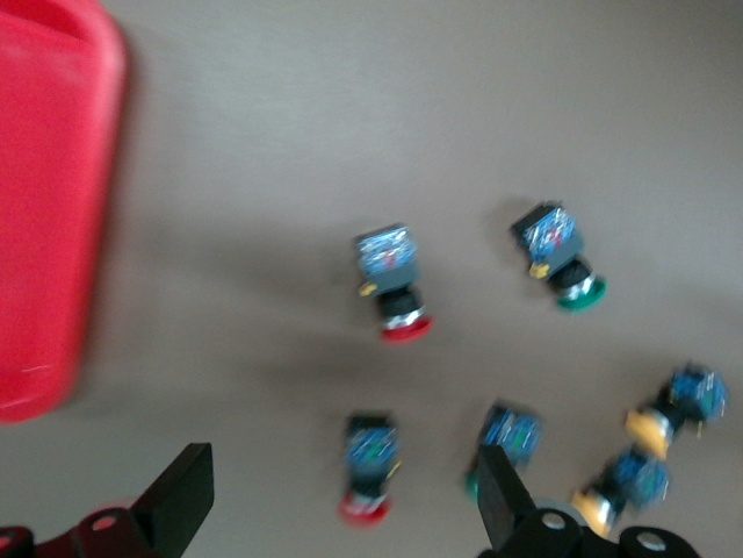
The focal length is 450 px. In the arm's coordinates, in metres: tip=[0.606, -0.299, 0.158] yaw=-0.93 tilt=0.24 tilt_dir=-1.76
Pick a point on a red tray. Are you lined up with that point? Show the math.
Red tray: at (63, 58)
Where the gripper would land: (322, 308)
Error right in the picture ~ -0.144 m
Error up in the picture ~ 0.165 m
Picture right, in the arm's axes = (cos(yaw), sin(yaw)) = (cos(-0.93), sin(-0.93)) = (0.598, -0.802)
Picture up, in the arm's axes = (-sin(yaw), cos(yaw)) = (0.802, 0.598)
Move = error right * picture right + error up * picture up = -0.144 * (0.598, -0.802) + 0.165 * (0.802, 0.598) = (0.046, 0.214) m
New position = tip + move = (0.606, -0.299) + (0.046, 0.214) = (0.652, -0.085) m
Length of the move = sqrt(0.046**2 + 0.214**2) = 0.219 m
Lined up (within 0.02 m)? 0.219 >= 0.02, so no
